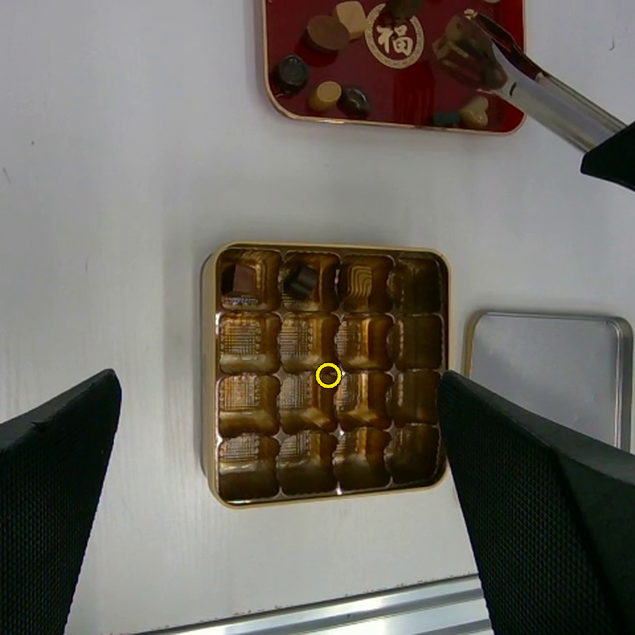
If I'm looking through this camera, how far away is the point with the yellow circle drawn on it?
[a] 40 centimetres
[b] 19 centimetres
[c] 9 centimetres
a
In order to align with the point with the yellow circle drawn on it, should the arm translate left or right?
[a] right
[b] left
a
